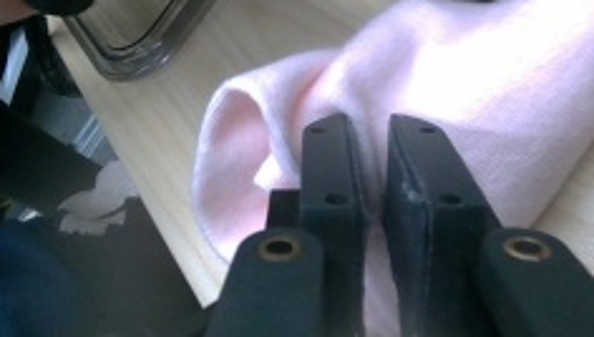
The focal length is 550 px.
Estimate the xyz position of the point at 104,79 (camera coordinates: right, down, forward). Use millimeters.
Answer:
(-77, -36, 221)

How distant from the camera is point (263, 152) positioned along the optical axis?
119mm

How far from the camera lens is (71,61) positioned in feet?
0.779

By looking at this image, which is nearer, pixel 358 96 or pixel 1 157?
pixel 358 96

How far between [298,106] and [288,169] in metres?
0.012

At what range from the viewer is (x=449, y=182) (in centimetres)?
7.6

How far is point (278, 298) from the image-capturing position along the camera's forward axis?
6.1 centimetres

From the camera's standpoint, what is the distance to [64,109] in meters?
1.355

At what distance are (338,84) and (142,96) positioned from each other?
0.121m

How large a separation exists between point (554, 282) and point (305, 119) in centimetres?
5.3

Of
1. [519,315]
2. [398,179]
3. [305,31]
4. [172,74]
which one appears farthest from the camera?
[172,74]

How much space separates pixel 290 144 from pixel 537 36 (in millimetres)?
47

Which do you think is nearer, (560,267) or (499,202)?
(560,267)

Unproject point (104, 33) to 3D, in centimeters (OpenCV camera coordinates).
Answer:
(-8.0, -5.6, 22.6)

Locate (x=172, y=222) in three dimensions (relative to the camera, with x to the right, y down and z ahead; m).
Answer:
(-0.039, 0.017, 0.176)

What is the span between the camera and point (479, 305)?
0.074 m

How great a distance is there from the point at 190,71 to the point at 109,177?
0.175m

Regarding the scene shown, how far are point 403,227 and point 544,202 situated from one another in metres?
0.029

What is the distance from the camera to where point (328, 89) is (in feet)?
0.334

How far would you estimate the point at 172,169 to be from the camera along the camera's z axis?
18.3cm

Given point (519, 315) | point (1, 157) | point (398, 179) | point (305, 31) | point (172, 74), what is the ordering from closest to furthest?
1. point (519, 315)
2. point (398, 179)
3. point (305, 31)
4. point (172, 74)
5. point (1, 157)

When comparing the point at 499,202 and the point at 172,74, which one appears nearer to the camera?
the point at 499,202

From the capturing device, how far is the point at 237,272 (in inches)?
2.57
